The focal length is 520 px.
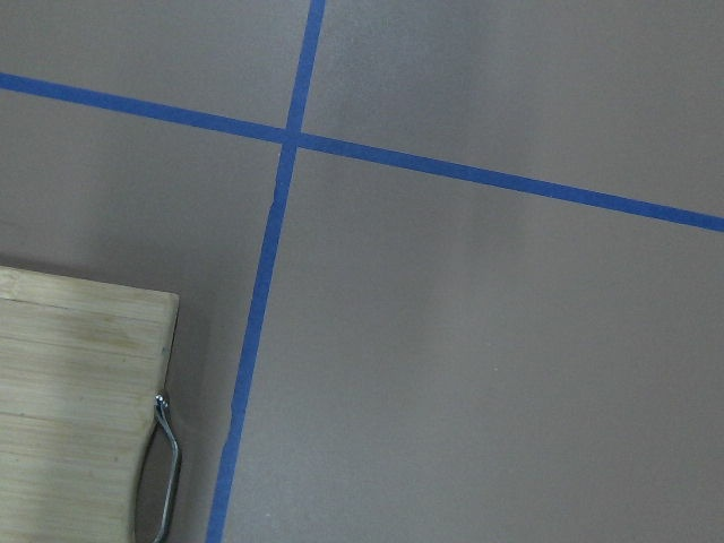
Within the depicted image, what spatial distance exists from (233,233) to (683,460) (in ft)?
1.13

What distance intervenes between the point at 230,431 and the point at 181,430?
0.100ft

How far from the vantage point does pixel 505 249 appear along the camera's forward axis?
0.36 m

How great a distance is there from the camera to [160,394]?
320 mm

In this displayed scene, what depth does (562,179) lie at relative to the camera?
0.36 m

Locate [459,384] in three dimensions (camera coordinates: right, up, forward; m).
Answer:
(0.065, -0.077, 0.351)

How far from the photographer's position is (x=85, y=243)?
1.100ft

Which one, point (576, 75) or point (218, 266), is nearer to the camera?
point (218, 266)

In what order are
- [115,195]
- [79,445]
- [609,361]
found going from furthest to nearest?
1. [609,361]
2. [115,195]
3. [79,445]

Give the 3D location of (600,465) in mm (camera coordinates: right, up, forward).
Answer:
(162, -134, 357)

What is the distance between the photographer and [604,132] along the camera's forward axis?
368 millimetres

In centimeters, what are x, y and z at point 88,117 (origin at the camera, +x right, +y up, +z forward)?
(-17.8, 9.9, 33.9)

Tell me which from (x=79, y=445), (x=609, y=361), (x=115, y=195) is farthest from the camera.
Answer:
(x=609, y=361)

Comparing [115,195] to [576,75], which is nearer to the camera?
[115,195]

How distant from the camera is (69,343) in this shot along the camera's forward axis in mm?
315

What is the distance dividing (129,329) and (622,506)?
34.5 centimetres

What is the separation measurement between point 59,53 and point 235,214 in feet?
0.51

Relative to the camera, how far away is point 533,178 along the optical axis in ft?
1.19

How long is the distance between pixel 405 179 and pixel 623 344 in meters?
0.19

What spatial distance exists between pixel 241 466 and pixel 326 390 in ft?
0.24

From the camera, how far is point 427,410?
349mm

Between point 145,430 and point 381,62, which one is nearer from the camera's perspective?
point 145,430

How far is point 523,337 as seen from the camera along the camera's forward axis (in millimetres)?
356
